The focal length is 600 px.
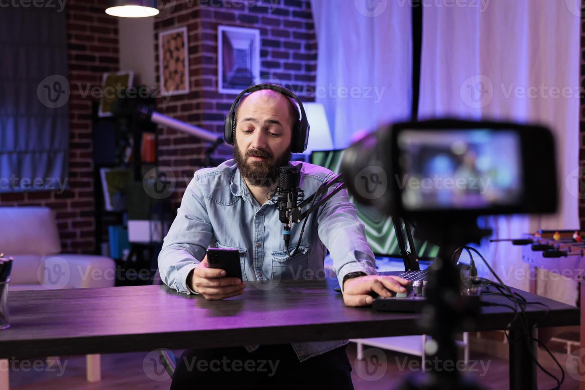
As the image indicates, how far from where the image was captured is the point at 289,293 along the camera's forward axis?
1503 millimetres

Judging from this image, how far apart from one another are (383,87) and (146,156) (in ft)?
6.17

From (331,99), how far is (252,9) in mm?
825

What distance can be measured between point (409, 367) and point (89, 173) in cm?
310

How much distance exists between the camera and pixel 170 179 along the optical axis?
436cm

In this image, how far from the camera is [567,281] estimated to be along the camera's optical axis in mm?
2873

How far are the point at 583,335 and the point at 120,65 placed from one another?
418cm

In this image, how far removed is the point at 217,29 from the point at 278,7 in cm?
53

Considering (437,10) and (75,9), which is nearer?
(437,10)

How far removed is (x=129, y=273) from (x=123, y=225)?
1.66ft

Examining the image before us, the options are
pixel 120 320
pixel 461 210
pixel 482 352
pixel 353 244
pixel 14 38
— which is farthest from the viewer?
pixel 14 38

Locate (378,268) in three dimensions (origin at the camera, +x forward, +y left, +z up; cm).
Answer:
(335, -48, -41)

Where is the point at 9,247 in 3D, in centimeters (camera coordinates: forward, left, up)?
(378, 177, -33)

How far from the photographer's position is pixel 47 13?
15.5 ft

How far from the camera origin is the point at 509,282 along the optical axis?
313cm

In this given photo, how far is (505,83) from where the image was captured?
3.18 metres

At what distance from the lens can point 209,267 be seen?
139cm

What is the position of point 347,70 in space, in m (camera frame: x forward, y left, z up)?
(4.13, -0.37, 0.85)

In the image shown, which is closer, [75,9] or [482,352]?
[482,352]

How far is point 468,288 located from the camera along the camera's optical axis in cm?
140

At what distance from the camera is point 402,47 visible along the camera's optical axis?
12.4ft

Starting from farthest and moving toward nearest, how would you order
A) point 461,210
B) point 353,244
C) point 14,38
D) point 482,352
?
1. point 14,38
2. point 482,352
3. point 353,244
4. point 461,210

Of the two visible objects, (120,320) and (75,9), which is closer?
(120,320)
